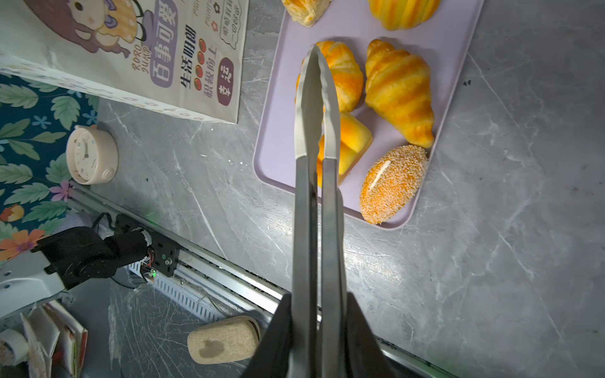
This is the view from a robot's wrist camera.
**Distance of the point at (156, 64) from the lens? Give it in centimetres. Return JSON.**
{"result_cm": 24.6}

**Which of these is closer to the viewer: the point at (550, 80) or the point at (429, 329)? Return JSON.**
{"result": "point at (550, 80)"}

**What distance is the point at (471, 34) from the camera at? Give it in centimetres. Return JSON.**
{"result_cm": 26.8}

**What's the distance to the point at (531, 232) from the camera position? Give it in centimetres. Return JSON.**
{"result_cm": 26.1}

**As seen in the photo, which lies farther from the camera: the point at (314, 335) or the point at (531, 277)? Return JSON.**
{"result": "point at (531, 277)"}

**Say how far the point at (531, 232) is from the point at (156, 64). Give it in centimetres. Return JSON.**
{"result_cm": 48.9}

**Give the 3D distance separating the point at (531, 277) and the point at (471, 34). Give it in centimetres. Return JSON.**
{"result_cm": 29.6}

